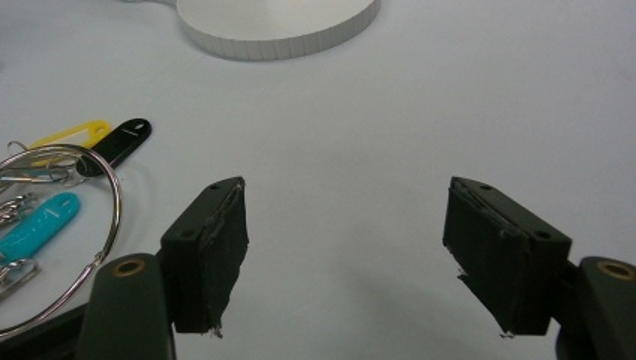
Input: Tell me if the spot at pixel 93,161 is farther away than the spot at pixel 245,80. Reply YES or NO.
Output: NO
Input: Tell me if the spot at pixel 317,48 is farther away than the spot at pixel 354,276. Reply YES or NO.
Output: YES
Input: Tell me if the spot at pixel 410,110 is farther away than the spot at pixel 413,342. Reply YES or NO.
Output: YES
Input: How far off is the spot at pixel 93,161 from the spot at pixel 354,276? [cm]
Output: Just about 14.2 cm.
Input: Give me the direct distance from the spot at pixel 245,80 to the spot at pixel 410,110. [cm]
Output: Approximately 11.1 cm.
